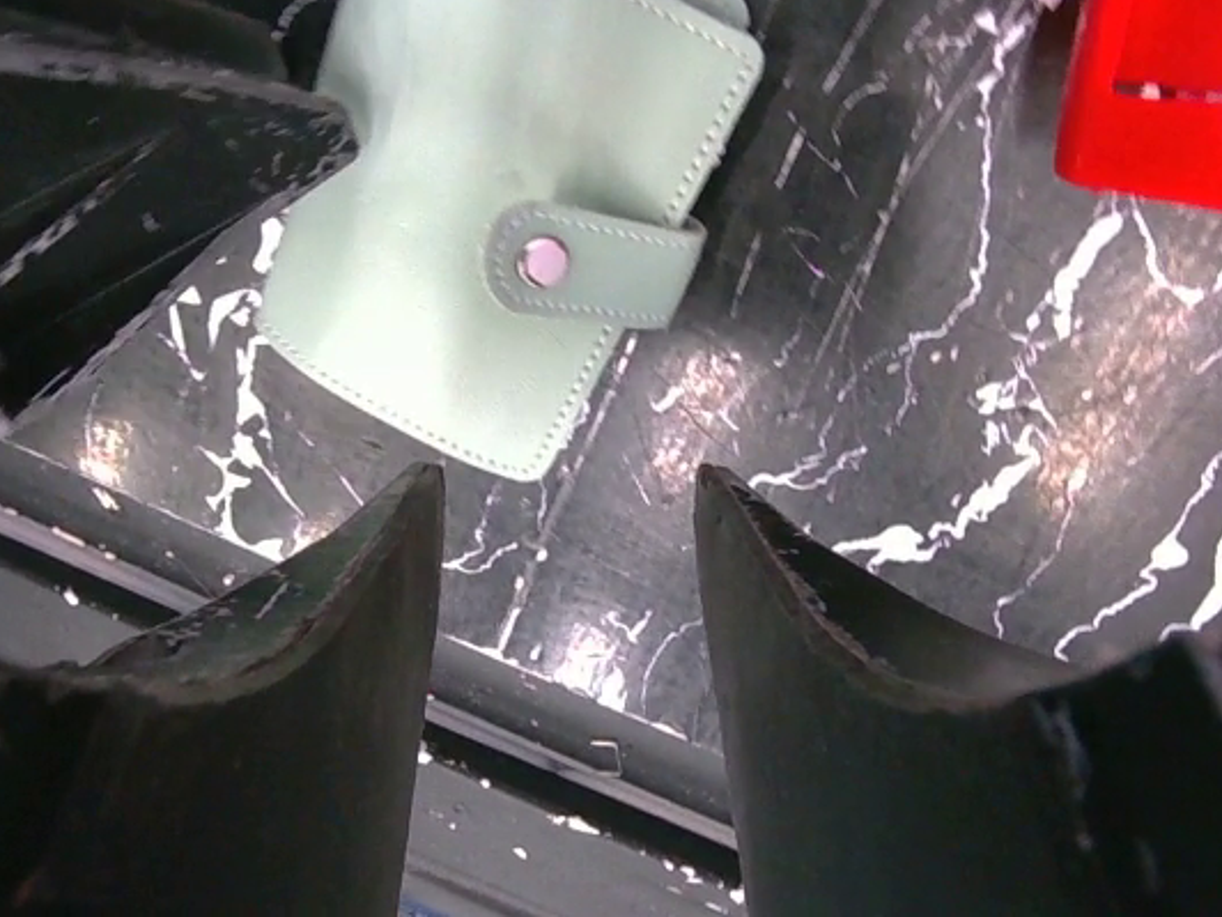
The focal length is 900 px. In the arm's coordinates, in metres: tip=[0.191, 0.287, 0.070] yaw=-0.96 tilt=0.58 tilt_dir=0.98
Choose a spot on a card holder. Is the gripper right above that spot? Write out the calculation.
Card holder: at (540, 79)
Going straight down, the gripper lands at: (637, 375)
Gap right in the image: about -0.017 m
Gap up in the image: about 0.064 m
Image right, in the arm's axes = (cos(yaw), sin(yaw)) = (cos(-0.96), sin(-0.96)) = (0.574, -0.819)
Image up, in the arm's axes = (-sin(yaw), cos(yaw)) = (0.819, 0.574)
Move = gap right * image right + gap up * image up = -0.017 * (0.574, -0.819) + 0.064 * (0.819, 0.574) = (0.043, 0.051) m
Goal = tip + move = (0.191, 0.287) + (0.043, 0.051) = (0.234, 0.338) m
Length of the move = sqrt(0.043^2 + 0.051^2) = 0.067 m
Lined up (within 0.02 m)? 0.067 >= 0.02, so no
